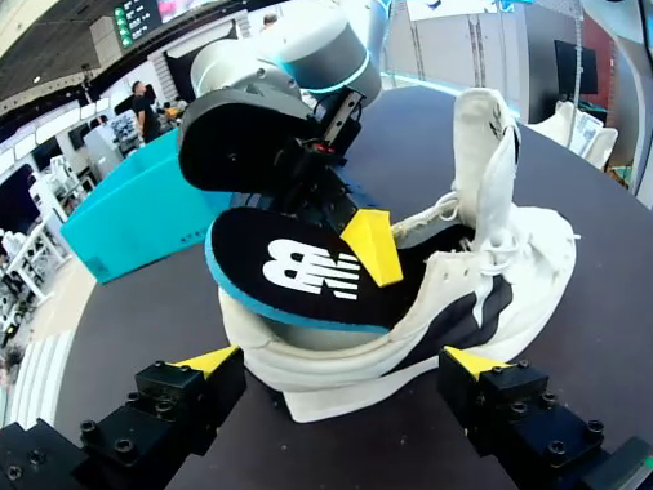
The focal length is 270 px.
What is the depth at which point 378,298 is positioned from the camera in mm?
128

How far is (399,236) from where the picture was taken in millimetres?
176

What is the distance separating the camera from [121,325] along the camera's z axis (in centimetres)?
29.5

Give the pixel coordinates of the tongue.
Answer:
[482, 151]

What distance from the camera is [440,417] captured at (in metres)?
0.148

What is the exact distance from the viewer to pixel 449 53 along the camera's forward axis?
3119 millimetres

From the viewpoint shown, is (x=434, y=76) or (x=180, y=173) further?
(x=434, y=76)

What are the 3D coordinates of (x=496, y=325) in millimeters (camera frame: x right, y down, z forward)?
(106, 51, 142)

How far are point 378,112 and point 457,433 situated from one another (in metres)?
0.714

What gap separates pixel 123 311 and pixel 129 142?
23.875 ft

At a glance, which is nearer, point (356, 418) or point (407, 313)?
point (407, 313)

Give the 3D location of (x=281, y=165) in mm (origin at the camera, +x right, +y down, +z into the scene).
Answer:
(-30, -53, 177)

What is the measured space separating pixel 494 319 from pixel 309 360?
0.373ft

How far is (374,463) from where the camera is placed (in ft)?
0.447

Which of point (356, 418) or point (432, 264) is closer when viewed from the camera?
point (432, 264)

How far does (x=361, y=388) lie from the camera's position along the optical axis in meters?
0.163

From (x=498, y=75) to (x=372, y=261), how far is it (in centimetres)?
385.3

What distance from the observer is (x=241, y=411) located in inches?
7.29
